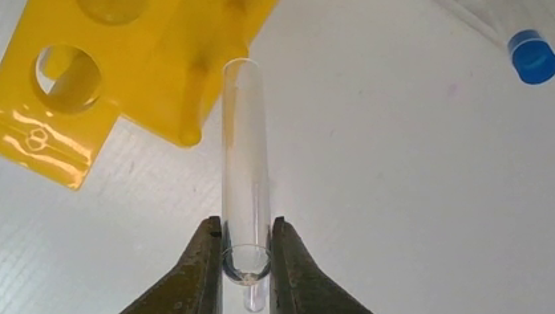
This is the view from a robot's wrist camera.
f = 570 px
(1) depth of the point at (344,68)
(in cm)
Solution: about 27.3 cm
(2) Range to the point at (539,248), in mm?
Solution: about 329 mm
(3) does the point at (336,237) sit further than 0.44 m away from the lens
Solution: nope
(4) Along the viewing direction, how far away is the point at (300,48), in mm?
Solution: about 267 mm
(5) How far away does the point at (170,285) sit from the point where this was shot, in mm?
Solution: about 97 mm
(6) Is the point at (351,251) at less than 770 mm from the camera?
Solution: yep
